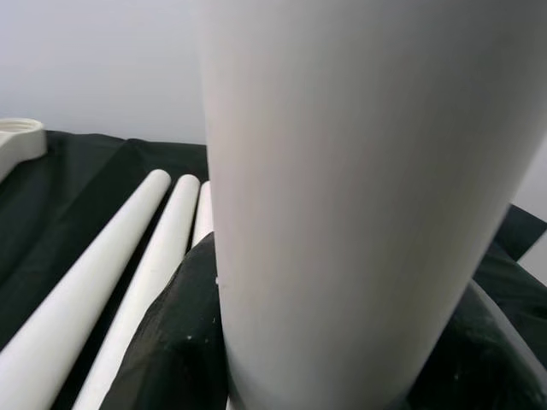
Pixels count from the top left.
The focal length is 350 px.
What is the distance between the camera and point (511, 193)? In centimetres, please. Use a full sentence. The depth of point (511, 193) is 5.3 centimetres.
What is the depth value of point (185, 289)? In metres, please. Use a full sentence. In camera coordinates, point (185, 289) has a depth of 0.062 metres.
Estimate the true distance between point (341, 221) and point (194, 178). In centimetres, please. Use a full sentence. The distance separating point (341, 221) and point (194, 178) is roughly 35.5 centimetres.
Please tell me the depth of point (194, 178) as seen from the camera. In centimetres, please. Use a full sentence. Seen from the camera, point (194, 178) lies at a depth of 39.0 centimetres.
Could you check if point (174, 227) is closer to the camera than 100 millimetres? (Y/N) N
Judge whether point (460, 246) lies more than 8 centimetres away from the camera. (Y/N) N
